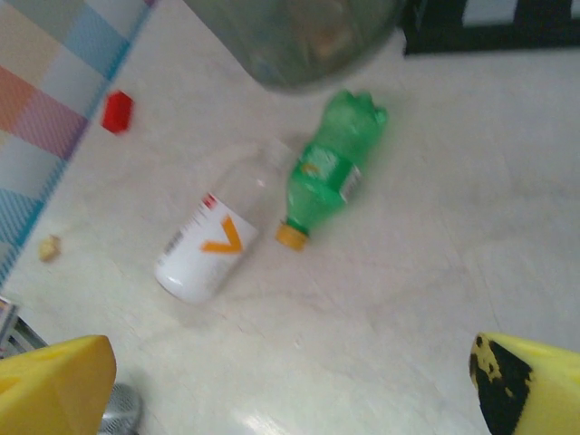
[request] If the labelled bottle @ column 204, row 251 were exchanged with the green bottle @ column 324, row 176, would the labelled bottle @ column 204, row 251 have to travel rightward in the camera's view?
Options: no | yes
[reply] yes
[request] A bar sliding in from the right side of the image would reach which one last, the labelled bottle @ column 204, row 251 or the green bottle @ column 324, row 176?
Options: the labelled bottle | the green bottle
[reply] the labelled bottle
